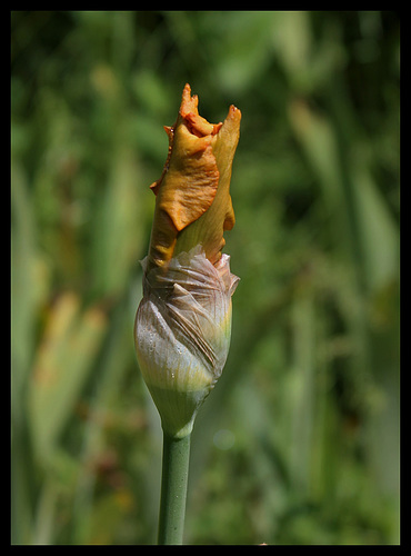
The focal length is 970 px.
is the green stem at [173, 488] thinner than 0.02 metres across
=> Yes
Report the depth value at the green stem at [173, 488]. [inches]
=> 10.5
